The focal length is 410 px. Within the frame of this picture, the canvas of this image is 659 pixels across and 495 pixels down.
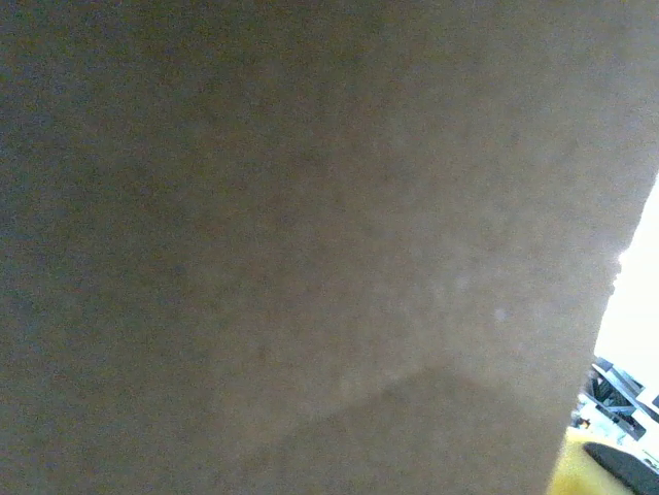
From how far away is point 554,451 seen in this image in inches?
2.43

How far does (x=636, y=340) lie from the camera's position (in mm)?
696
